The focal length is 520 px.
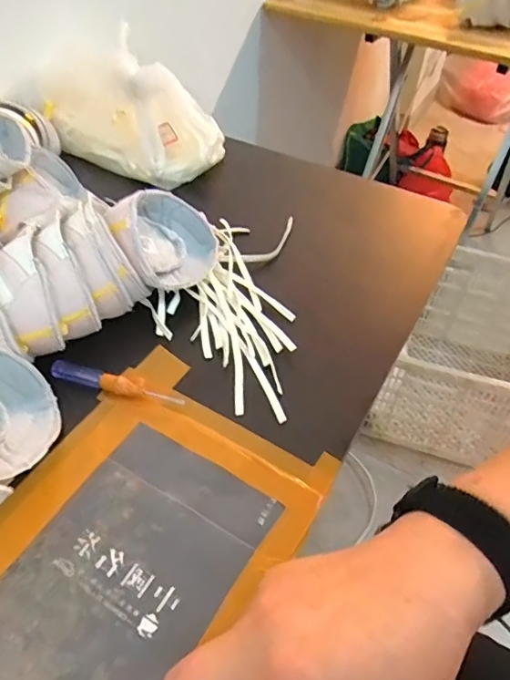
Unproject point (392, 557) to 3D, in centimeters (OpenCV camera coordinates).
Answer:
(6.0, 9.5, 22.5)

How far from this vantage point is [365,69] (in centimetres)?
201.3

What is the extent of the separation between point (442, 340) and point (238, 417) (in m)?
1.233

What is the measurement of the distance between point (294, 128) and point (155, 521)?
143.3cm

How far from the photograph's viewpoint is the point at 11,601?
13.53 inches

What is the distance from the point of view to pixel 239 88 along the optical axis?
4.090 feet

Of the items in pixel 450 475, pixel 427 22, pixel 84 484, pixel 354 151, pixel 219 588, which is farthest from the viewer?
pixel 354 151

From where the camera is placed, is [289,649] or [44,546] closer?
[289,649]

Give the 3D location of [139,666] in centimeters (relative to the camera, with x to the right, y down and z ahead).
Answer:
(-7.2, 20.4, 32.1)

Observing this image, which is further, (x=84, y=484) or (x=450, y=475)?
(x=450, y=475)

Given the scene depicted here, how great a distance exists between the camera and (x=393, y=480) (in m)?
1.215

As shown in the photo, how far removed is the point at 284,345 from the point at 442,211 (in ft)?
1.010

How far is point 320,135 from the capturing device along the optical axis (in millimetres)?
1573

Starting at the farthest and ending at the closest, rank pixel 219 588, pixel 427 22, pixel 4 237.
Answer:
pixel 427 22 > pixel 4 237 > pixel 219 588

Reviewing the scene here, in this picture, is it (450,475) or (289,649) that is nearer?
(289,649)

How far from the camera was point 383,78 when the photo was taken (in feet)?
6.592

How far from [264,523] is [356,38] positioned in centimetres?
115.7

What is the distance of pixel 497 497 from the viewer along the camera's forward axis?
0.239 m

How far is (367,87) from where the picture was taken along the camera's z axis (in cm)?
212.0

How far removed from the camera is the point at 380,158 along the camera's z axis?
1.847 meters

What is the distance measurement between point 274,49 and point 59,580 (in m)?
1.384

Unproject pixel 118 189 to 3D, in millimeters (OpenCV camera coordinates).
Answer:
(-190, -211, 719)

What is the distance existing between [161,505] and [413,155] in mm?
1903
